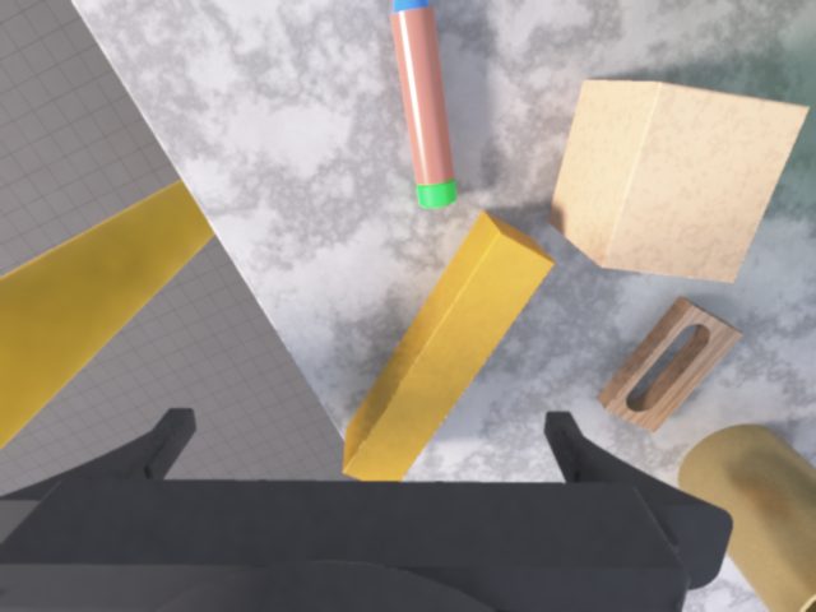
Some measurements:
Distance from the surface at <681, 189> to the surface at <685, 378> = 6.0 inches
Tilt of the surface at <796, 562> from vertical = 0 deg
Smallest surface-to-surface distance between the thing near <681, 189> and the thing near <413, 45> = 2.0 inches
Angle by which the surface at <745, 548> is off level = 90 deg
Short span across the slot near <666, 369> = 0.8 inches
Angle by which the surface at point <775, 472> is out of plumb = 0 deg
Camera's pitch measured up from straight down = 25 deg
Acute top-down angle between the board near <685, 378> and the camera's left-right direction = 61 deg
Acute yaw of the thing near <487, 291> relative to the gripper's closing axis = 61 deg
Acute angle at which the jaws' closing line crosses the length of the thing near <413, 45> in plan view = 80 deg
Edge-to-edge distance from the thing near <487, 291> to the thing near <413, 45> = 0.7 inches
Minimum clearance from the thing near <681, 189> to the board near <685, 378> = 1.8 inches
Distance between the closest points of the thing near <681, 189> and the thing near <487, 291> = 0.5 inches
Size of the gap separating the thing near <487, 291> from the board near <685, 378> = 3.8 inches
